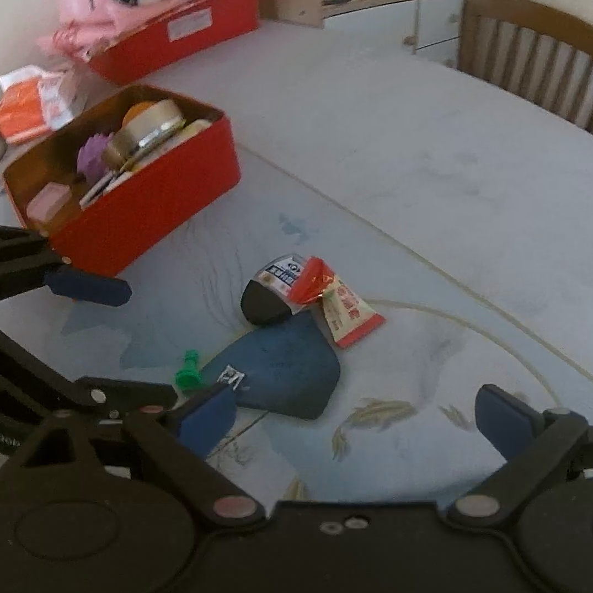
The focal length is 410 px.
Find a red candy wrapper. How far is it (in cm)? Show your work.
Location: (349, 315)
Edge pixels: (300, 275), (365, 335)
Apparent size = √((365 − 300)² + (335 − 275)²) = 88 px
Actual size ≈ 5.4 cm
Distance = focal length × actual size / apparent size = 410 × 5.4 / 88 = 25.2 cm
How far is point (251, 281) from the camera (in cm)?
25.4
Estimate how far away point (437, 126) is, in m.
0.392
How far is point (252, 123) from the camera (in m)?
0.401
